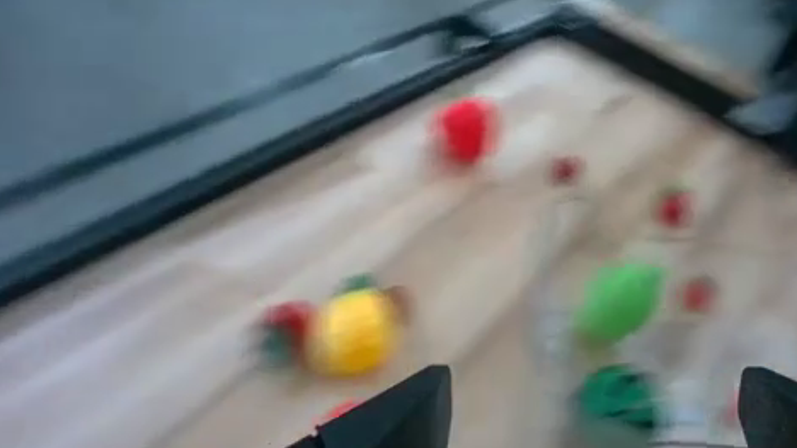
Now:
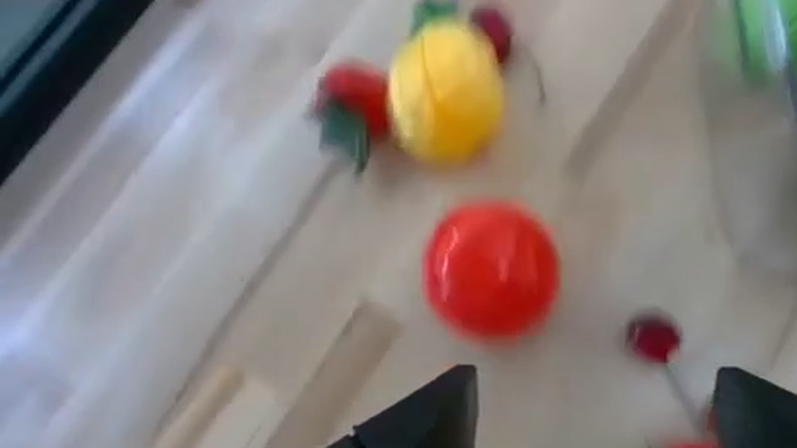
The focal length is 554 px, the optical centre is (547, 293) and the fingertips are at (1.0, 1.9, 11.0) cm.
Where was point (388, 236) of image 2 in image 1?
[281, 421]
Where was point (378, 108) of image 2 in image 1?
[303, 335]
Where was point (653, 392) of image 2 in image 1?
out of view
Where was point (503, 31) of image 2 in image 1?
[404, 305]
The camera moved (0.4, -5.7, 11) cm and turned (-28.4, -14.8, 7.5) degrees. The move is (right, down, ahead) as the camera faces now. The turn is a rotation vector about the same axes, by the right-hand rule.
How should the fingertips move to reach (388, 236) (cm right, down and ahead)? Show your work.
Match in image 1: (281, 421)
Lens distortion: small
With the camera's turn undone = (281, 421) rotated by (28.4, 14.8, -7.5) degrees = (442, 163)
Parallax in y = 163 - 236 = -73 px
Pixels from centre = 163 - 293 = -130 px
Depth = (focal length * move down - pixels from centre * move ahead) / parallax = (554 * (-5.7) - (-130) * 11) / (-73) = (-3157.8 - (-1430)) / (-73) = -1727.8 / (-73) = 23.7 cm
Right of the camera = (x - centre x) * depth / focal length = (388 - 547) * 23.7 / 554 = -6.8 cm
Down from the camera = (y - centre y) * depth / focal length = (236 - 293) * 23.7 / 554 = -2.4 cm
From the fingertips = (right, down, depth) - fingertips = (-6.8, -2.4, 23.7) - (1.0, 1.9, 11.0) = (-7.8, -4.3, 12.7) cm
Would closing now pinch that exact spot? no
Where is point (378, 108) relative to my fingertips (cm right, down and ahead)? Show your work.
Match in image 1: (303, 335)
Lens distortion: small
With the camera's turn undone = (303, 335) rotated by (28.4, 14.8, -7.5) degrees = (439, 77)
Parallax in x = 439 - 378 = 61 px
Pixels from centre = 439 - 547 = -108 px
Depth = (focal length * move right - pixels from centre * move ahead) / parallax = (554 * 0.4 - (-108) * 11) / 61 = (221.6 - (-1188)) / 61 = 1409.6 / 61 = 23.1 cm
Right of the camera = (x - centre x) * depth / focal length = (378 - 547) * 23.1 / 554 = -7.0 cm
Down from the camera = (y - centre y) * depth / focal length = (108 - 293) * 23.1 / 554 = -7.7 cm
From the fingertips = (right, down, depth) - fingertips = (-7.0, -7.7, 23.1) - (1.0, 1.9, 11.0) = (-8.0, -9.6, 12.1) cm
Would closing now pinch that exact spot? no
